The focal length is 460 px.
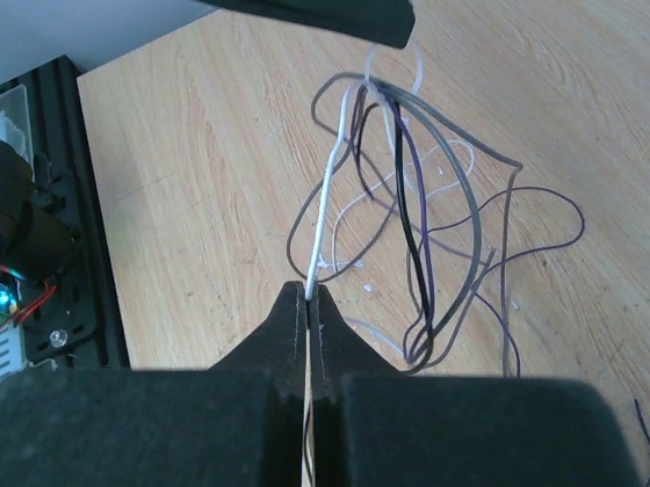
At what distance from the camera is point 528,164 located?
0.384m

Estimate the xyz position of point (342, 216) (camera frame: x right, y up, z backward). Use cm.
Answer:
(1.6, 2.4, -39.9)

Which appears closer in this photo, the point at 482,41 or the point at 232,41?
the point at 482,41

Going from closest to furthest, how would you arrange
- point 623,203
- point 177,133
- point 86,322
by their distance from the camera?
point 623,203, point 86,322, point 177,133

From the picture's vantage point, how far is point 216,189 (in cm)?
44.2

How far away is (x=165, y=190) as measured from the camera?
0.454m

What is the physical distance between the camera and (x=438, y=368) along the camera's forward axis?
12.96 inches

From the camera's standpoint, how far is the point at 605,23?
0.432 m

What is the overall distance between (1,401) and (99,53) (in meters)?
0.696

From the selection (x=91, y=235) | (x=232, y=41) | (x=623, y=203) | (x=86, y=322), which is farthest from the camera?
(x=232, y=41)

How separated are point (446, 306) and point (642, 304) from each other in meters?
0.134

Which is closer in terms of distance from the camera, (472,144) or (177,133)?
(472,144)

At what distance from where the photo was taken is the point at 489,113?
1.360ft

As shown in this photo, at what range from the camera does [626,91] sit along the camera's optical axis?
1.295 ft

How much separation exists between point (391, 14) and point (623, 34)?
0.384m

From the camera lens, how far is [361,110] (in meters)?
0.445

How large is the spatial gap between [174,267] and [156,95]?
227 millimetres

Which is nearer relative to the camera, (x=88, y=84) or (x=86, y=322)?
(x=86, y=322)

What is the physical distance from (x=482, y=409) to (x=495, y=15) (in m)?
0.525

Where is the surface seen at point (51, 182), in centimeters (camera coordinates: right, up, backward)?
(-29.1, 6.5, -47.8)

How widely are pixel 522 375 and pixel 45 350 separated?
1.262ft

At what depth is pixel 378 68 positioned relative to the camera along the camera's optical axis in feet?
1.531

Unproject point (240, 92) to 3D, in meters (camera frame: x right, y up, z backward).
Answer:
(-0.092, 0.165, -0.494)
